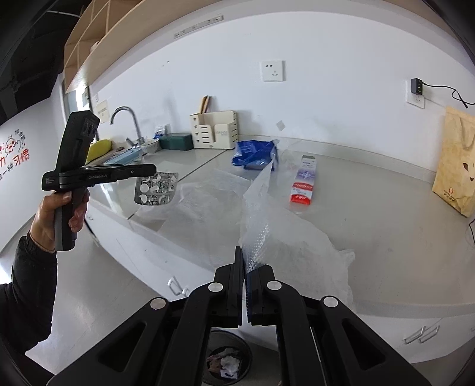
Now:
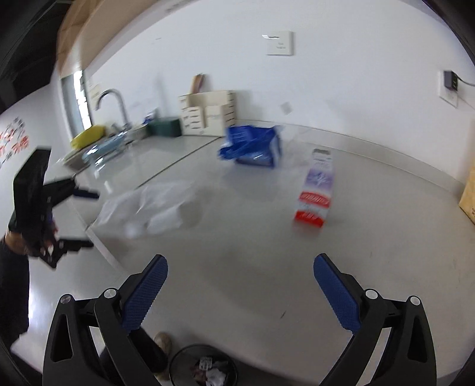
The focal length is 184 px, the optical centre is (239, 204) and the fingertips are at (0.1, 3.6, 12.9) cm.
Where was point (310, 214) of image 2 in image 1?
[300, 196]
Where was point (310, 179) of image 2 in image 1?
[299, 175]
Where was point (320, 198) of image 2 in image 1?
[306, 185]
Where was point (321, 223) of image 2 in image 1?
[308, 201]
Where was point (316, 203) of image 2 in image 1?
[303, 189]
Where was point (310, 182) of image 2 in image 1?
[299, 176]
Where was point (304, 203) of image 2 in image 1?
[296, 189]
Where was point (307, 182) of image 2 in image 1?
[297, 177]
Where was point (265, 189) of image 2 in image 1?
[268, 185]
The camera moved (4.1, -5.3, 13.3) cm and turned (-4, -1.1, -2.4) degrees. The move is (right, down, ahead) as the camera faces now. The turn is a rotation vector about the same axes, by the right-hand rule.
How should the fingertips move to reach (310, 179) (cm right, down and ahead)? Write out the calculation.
Same point in image 1: (299, 175)
Lens distortion: small
With the camera's turn undone = (299, 175) rotated by (4, 1.1, 2.4) degrees = (305, 164)
Parallax in y = 164 - 179 = -15 px
Pixels from centre = 164 - 204 = -40 px
Depth = (focal length * move down - pixels from centre * move ahead) / parallax = (184 * (-5.3) - (-40) * 13.3) / (-15) = (-975.2 - (-532)) / (-15) = -443.2 / (-15) = 29.5 cm
Right of the camera: about 12.2 cm
Down from the camera: about -4.3 cm
Offset = (right, down, depth) - fingertips = (12.2, -4.3, 29.5) - (0.1, 3.6, 12.9) = (12.1, -7.9, 16.6) cm
Between the fingers? no
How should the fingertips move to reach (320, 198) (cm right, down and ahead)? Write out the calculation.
Same point in image 1: (306, 185)
Lens distortion: too large to triangulate
Depth by eye: about 24.7 cm
Right of the camera: about 11.7 cm
Down from the camera: about -0.9 cm
Offset = (right, down, depth) - fingertips = (11.7, -0.9, 24.7) - (0.1, 3.6, 12.9) = (11.6, -4.5, 11.8) cm
Between the fingers? no
